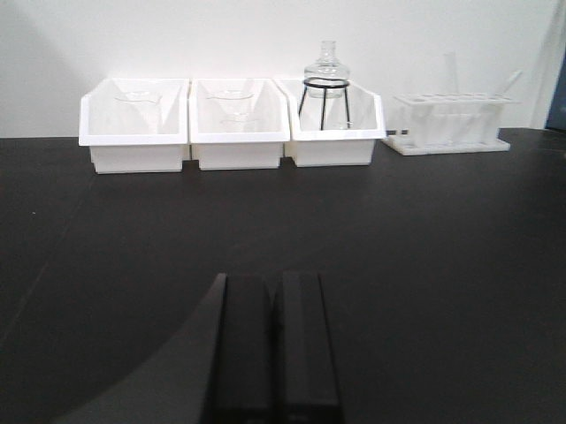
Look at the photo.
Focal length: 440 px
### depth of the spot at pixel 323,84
About 719 millimetres.

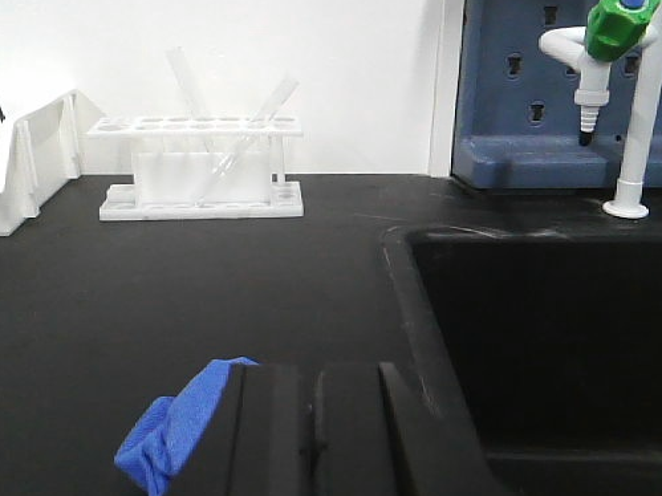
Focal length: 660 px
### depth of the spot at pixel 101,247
About 630 millimetres.

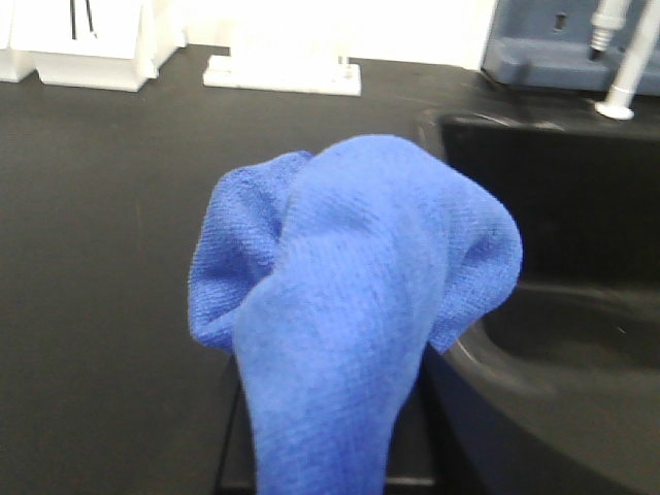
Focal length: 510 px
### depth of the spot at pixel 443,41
About 813 millimetres.

